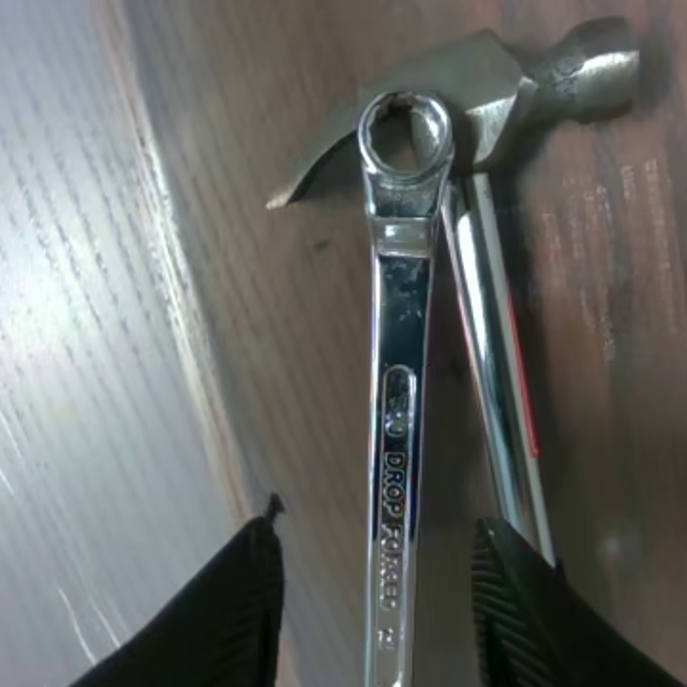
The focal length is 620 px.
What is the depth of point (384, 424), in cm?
11.6
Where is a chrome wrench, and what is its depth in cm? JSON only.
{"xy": [403, 191], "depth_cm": 10.6}
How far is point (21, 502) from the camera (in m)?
0.144
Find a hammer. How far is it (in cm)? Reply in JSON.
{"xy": [508, 92], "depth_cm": 10.4}
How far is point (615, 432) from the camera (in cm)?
12.9
